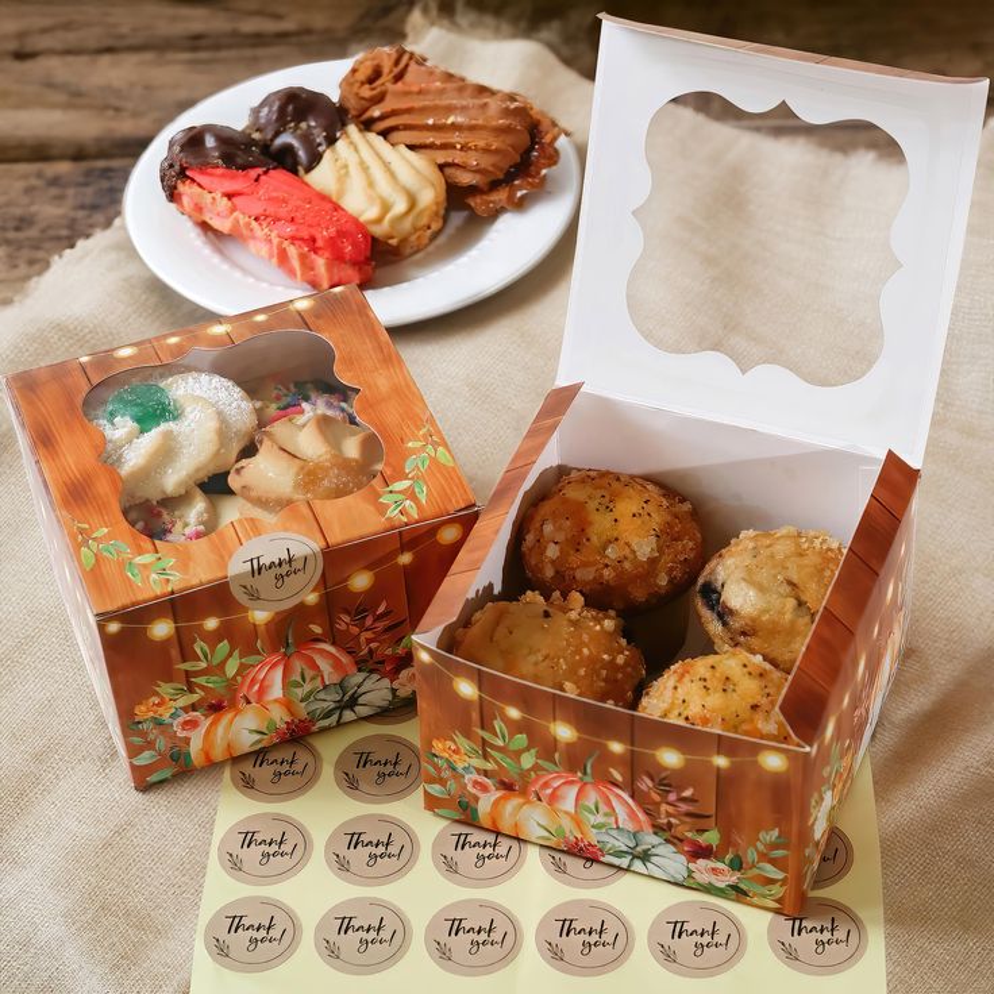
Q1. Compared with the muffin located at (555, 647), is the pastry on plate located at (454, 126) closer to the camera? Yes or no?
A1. no

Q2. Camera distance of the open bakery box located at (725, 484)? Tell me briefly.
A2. Roughly 30.5 inches.

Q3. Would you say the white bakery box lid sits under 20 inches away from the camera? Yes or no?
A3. no

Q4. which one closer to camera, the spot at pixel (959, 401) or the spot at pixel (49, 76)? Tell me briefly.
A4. Going with the spot at pixel (959, 401).

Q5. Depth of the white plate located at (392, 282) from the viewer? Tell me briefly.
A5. Close to 38.1 inches.

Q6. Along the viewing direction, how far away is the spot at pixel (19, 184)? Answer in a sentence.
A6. I'd estimate 42.0 inches.

